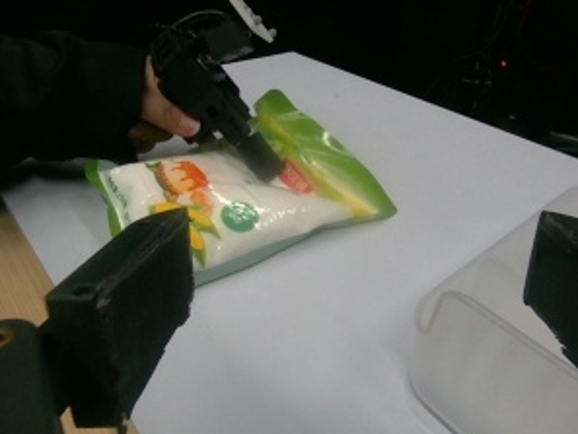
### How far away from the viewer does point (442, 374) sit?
187 mm

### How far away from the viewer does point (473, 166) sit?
433 mm

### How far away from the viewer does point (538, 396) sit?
147 mm

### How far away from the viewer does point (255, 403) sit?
220 mm

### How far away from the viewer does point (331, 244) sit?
326 mm

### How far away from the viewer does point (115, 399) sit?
68 mm

